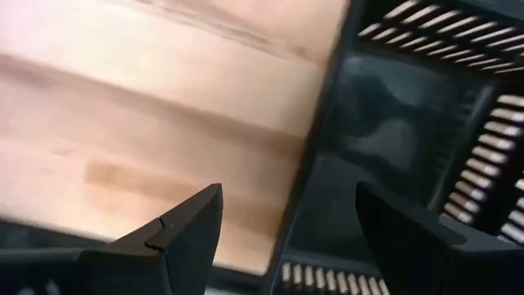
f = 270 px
Question: What's the depth to the black basket at pixel 409,139?
Answer: 5.8 inches

Question: Sideways, where's the black basket at pixel 409,139 compared to the fingertips?
Answer: Right by 2.7 inches

